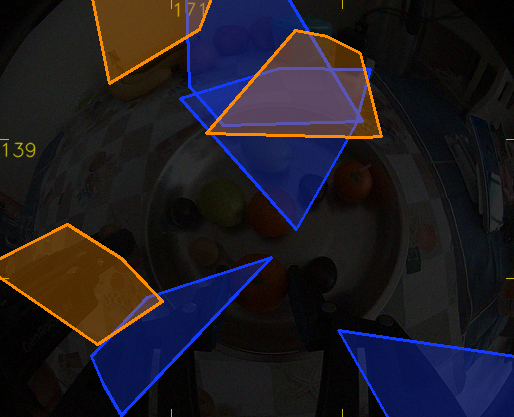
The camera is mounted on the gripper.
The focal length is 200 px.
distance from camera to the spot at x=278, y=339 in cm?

It's 13.0 centimetres away.

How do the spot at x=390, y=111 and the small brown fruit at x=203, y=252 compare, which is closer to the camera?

The small brown fruit at x=203, y=252 is nearer.

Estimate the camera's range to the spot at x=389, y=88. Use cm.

It's roughly 21.3 centimetres from the lens.

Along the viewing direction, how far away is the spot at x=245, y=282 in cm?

About 10.5 centimetres from the camera.

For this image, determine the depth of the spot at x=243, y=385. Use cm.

It's about 13.2 centimetres away.

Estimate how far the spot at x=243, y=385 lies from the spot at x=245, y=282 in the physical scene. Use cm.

Roughly 11.9 centimetres.

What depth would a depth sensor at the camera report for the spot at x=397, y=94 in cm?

Approximately 20.8 centimetres.

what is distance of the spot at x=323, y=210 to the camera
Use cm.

17.4 centimetres from the camera.

